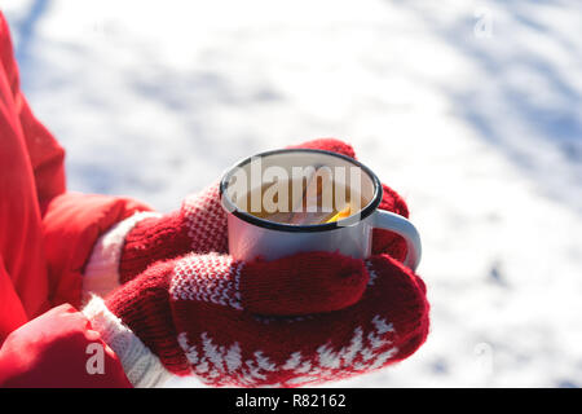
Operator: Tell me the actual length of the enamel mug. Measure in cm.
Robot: 10.8 cm.
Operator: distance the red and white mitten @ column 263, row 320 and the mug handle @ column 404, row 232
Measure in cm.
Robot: 9.5 cm.
